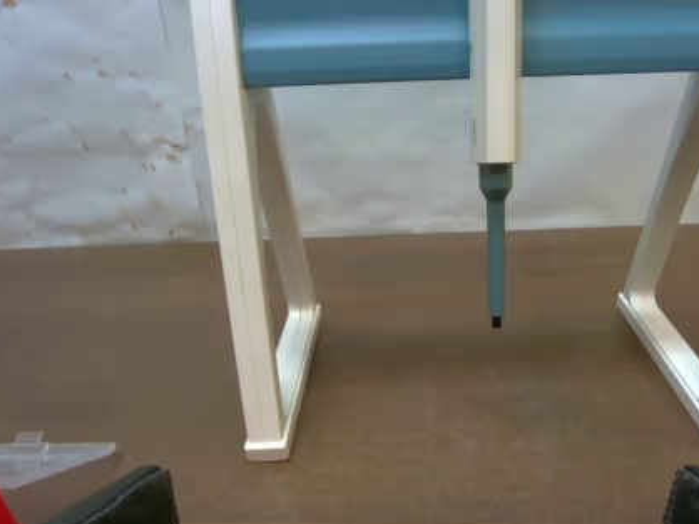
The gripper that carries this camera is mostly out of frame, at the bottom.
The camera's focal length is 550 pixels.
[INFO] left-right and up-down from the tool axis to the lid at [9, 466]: Left 25.5 centimeters, down 16.9 centimeters
